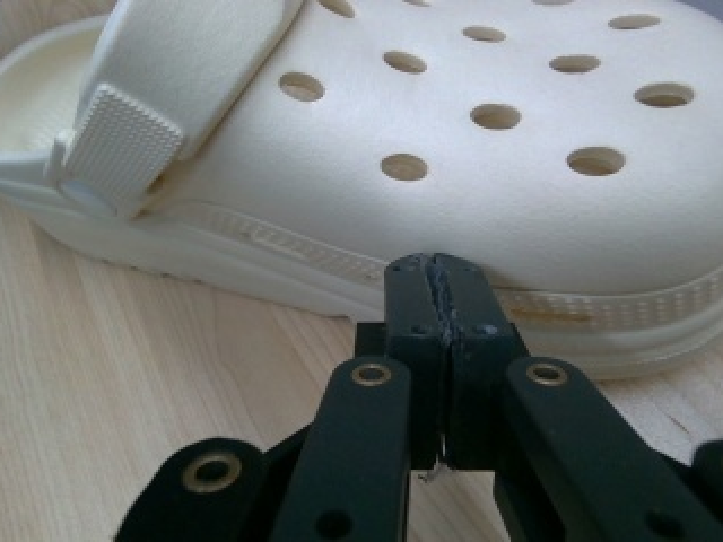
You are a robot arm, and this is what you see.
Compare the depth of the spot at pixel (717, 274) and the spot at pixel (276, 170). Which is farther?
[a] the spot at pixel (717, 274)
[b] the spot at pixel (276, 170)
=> b
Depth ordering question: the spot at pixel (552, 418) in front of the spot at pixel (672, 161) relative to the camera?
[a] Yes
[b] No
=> a
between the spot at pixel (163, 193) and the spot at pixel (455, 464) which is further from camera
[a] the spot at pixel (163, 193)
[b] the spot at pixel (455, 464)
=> a
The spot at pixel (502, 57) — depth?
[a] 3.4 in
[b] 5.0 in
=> b
